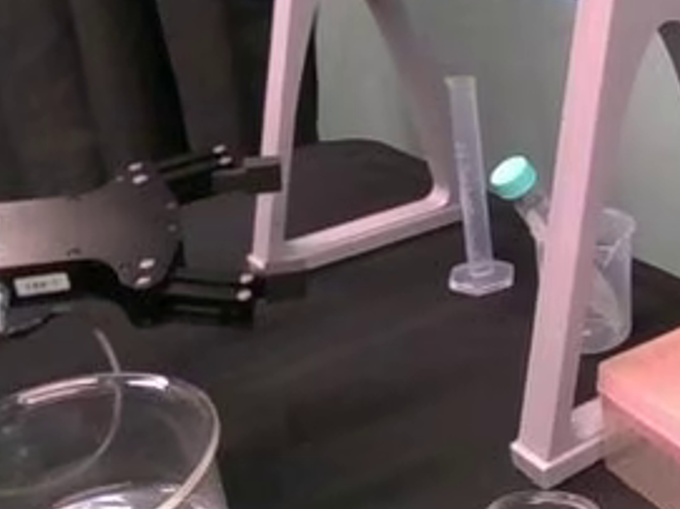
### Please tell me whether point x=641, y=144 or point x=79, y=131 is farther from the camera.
point x=79, y=131

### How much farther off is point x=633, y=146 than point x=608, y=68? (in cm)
59.1

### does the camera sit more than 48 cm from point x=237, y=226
Yep

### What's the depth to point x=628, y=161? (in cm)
98.6

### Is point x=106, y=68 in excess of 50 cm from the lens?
Yep

